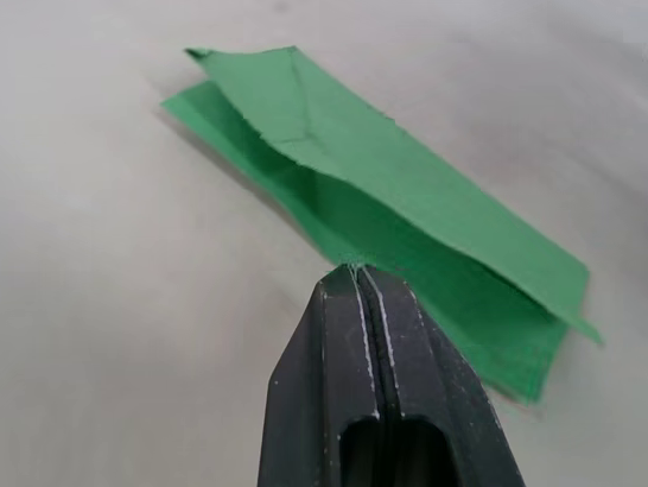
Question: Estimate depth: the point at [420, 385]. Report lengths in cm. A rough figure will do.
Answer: I'd estimate 6 cm.

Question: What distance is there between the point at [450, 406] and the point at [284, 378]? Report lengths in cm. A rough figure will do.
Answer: Estimated: 2 cm.

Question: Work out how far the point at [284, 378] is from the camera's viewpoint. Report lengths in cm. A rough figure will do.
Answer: Maybe 7 cm.

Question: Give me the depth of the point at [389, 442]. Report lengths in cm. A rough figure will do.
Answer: Close to 6 cm.

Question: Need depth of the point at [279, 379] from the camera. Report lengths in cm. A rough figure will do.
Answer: Roughly 7 cm from the viewpoint.

